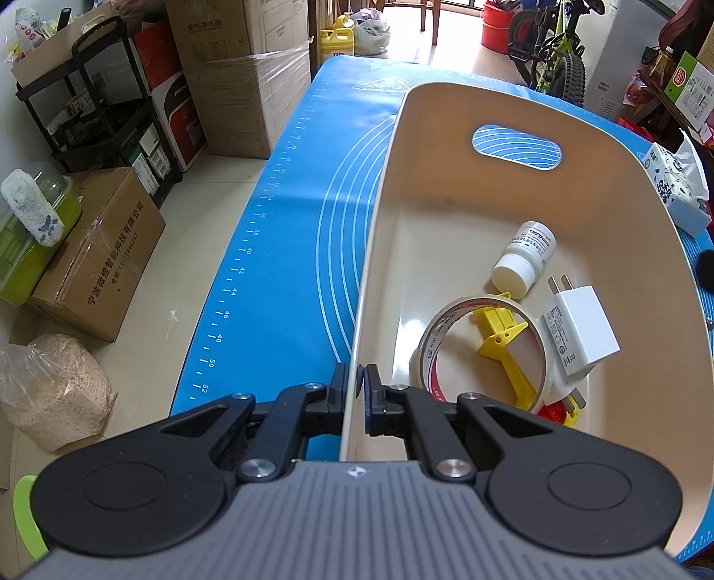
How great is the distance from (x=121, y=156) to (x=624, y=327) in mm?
1023

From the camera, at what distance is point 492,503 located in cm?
4.4

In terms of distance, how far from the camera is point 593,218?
240 mm

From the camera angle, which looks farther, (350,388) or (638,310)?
(638,310)

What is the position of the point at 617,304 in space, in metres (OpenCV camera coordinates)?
(0.209, 0.009, 0.208)

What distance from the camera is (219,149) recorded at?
97.9 centimetres

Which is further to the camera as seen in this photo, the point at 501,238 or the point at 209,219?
the point at 209,219

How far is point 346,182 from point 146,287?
2.346 feet

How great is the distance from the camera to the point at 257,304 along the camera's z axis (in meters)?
0.24

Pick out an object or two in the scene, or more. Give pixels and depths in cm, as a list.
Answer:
- bin (445, 134): 23.2 cm
- charger (579, 330): 15.6 cm

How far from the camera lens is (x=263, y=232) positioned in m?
0.28

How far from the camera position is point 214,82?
73.3 cm

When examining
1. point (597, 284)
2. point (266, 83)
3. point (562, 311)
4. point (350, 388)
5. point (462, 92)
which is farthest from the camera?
point (266, 83)

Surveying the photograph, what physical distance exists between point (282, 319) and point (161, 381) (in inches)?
23.53

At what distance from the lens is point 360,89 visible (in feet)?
1.30

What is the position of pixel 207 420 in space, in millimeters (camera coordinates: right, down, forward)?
(-38, 32, 74)

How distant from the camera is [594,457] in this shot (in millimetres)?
49

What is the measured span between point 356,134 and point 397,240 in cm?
16.2
